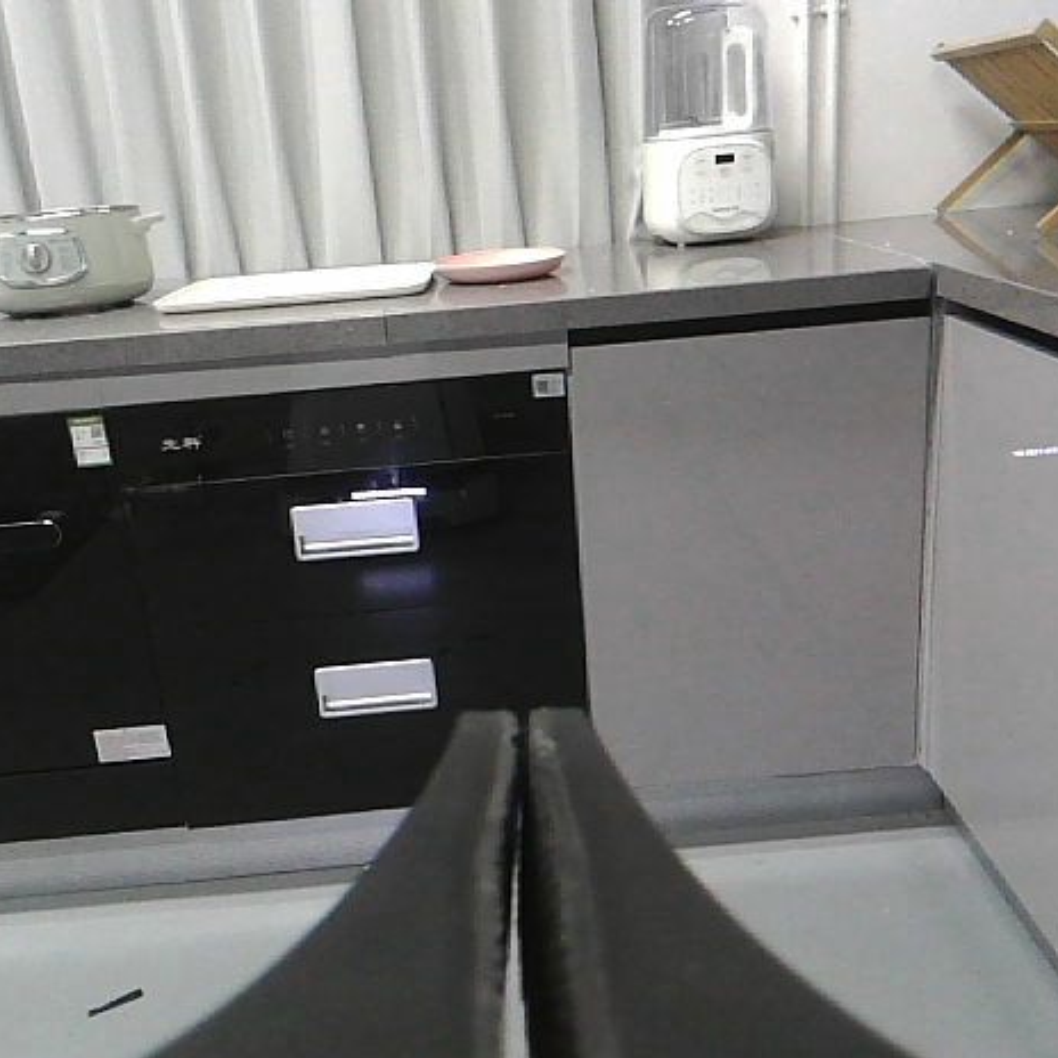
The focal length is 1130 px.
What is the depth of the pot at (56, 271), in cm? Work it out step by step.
True size ≈ 13.7 cm
Endpoints: (52, 211), (60, 311)
Apparent size = √((60 - 52)² + (311 - 211)²) = 100 px
Depth = focal length · true size / apparent size = 1130 · 13.7 / 100 = 154.8 cm
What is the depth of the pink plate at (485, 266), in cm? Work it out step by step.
True size ≈ 17.8 cm
Endpoints: (436, 269), (559, 262)
Apparent size = √((559 - 436)² + (269 - 262)²) = 123 px
Depth = focal length · true size / apparent size = 1130 · 17.8 / 123 = 163.5 cm
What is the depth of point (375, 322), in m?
1.412
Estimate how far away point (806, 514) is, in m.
1.528
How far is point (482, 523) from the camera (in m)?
1.522
